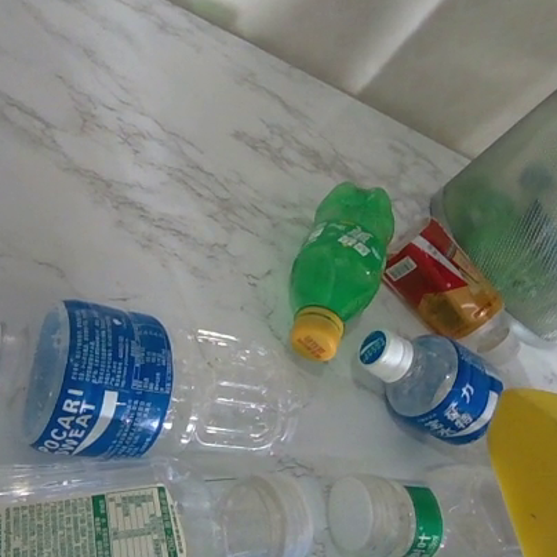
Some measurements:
Gust hitting the crushed blue-labelled bottle at pixel (115, 385) on its centre-facing side: would it move right or left in the photo? -> left
Judging sizes from this photo as if everything were the same distance away, would you underestimate or overestimate the size of the crushed blue-labelled bottle at pixel (115, 385) relative to the green bottle at pixel (342, 258)? -> overestimate
If a push sent the crushed blue-labelled bottle at pixel (115, 385) sliding away from the green bottle at pixel (342, 258), which direction would it head from the camera's viewpoint, right or left? -> left
If the camera's view of one object were obstructed by the other after lining them up, which would be doing the obstructing, the green bottle at pixel (342, 258) or the crushed blue-labelled bottle at pixel (115, 385)? -> the crushed blue-labelled bottle
